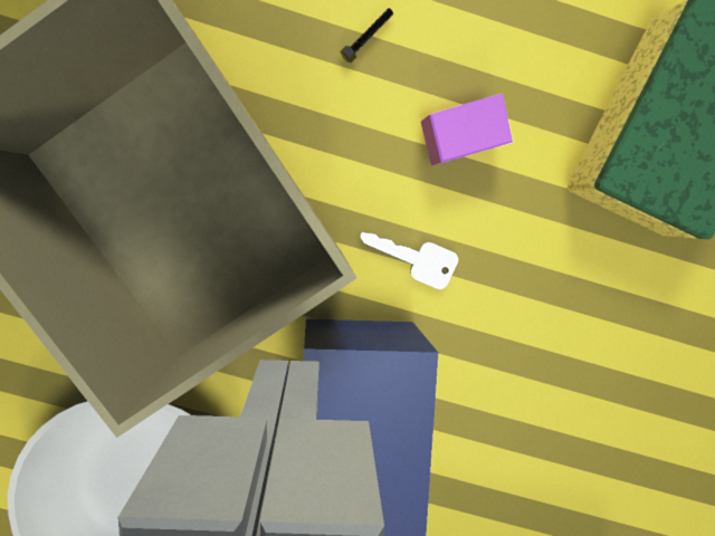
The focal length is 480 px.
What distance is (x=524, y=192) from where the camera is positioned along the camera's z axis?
0.24 m

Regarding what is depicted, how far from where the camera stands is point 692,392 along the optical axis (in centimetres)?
25.9

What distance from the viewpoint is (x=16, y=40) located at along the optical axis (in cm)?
14.0

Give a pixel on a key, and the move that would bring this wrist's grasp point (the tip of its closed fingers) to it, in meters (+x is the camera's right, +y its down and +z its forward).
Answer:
[420, 259], offset (0.051, -0.041, 0.089)

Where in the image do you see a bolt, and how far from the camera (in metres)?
[365, 36], 0.216 metres

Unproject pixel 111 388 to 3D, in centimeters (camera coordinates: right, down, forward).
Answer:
(-8.8, 4.3, 16.5)

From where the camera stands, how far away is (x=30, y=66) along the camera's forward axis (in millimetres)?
155

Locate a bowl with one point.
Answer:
[82,472]

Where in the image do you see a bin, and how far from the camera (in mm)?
(118, 199), 217 mm

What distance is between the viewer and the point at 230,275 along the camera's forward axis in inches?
8.92

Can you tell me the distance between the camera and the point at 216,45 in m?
0.21

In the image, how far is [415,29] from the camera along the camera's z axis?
0.730 ft

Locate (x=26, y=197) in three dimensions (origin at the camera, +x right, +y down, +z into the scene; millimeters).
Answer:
(-136, -29, 188)

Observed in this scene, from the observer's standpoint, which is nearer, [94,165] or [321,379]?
[321,379]

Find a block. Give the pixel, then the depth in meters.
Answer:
(388, 396), 0.193 meters

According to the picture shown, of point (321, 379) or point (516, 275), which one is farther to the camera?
point (516, 275)

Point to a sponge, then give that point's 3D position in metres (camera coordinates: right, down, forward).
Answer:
[688, 118], at (0.137, -0.062, 0.210)

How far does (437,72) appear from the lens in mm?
226

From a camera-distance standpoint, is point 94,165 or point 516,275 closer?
point 94,165

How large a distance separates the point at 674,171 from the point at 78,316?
24.7cm

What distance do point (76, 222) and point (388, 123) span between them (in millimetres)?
153

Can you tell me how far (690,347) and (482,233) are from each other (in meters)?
0.12

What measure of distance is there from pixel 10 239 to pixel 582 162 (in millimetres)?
241
